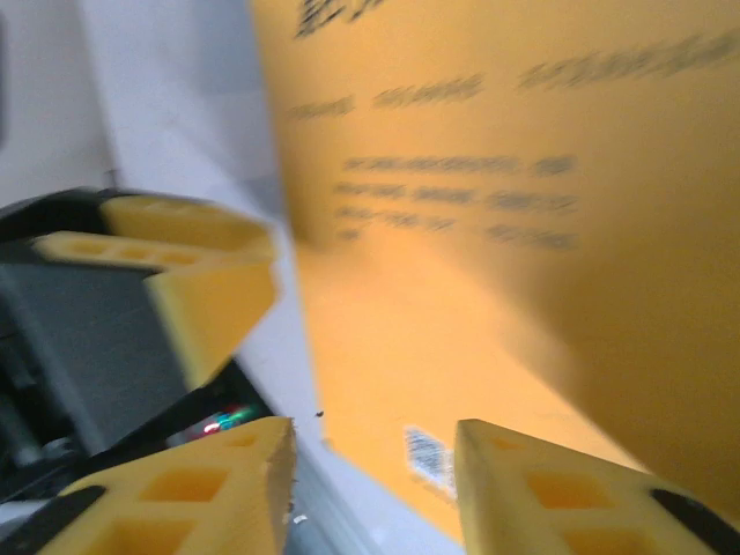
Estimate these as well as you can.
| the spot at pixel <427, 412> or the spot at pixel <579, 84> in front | The spot at pixel <579, 84>. |
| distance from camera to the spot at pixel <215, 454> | 73 millimetres. |
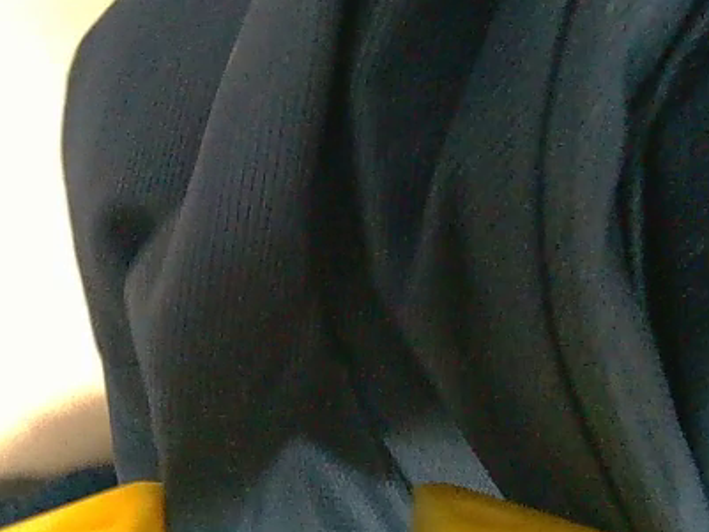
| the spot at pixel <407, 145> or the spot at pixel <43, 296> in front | The spot at pixel <407, 145>. |
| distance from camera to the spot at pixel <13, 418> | 165 millimetres. |
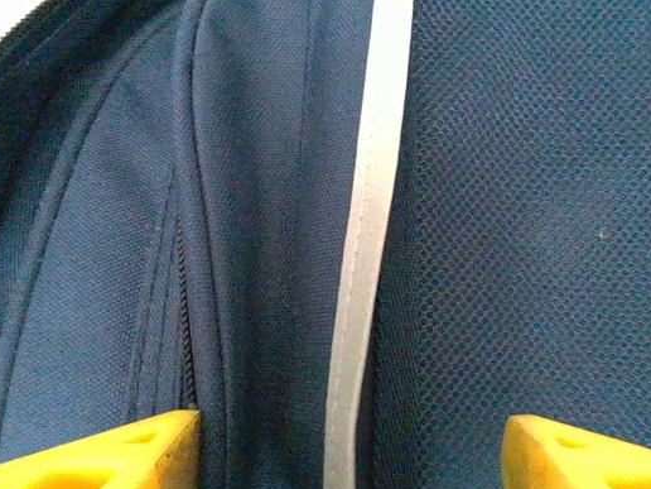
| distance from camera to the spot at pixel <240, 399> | 100 millimetres. |
